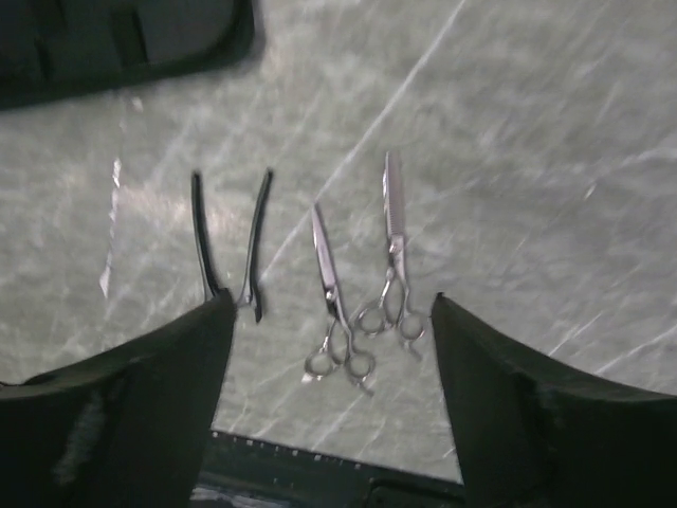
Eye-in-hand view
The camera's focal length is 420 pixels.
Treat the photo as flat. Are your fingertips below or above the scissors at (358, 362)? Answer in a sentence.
In the photo, the fingertips are above the scissors at (358, 362).
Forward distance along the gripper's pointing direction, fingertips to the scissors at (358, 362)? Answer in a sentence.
For the fingertips to be even with the scissors at (358, 362), the arm must advance 6.9 cm.
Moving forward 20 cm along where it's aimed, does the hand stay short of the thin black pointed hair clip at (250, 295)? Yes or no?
no
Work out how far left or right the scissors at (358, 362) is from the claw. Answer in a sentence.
The side-to-side move that centers the gripper on the scissors at (358, 362) is 1.4 cm to the right.
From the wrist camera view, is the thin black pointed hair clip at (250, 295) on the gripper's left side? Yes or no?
yes
